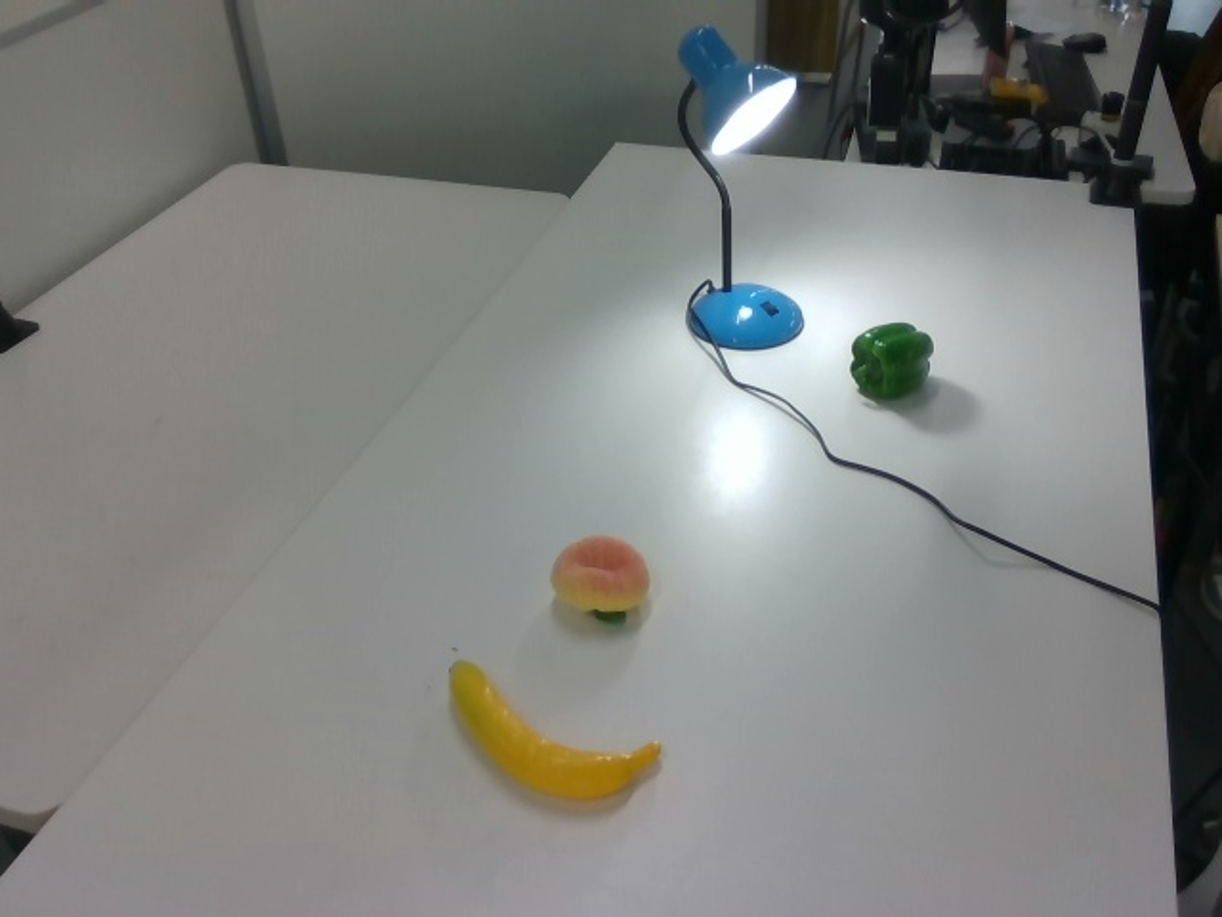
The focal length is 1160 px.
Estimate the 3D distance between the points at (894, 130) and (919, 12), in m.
0.096
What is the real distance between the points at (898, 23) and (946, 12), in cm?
4.2
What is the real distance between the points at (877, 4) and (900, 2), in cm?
2.0
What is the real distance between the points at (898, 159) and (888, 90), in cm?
7.5
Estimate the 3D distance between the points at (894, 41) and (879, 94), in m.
0.047
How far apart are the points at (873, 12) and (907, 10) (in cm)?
3.0
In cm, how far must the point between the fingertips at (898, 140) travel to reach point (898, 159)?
5.0
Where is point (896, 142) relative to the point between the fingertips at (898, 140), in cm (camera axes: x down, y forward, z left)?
1.6, -5.2, 1.4
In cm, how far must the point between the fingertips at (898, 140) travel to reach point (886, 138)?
6.1
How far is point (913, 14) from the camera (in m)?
0.948
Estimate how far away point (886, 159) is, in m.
1.015
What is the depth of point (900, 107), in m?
0.963
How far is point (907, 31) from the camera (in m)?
0.958
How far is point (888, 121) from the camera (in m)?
0.973
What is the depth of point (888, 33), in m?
0.964
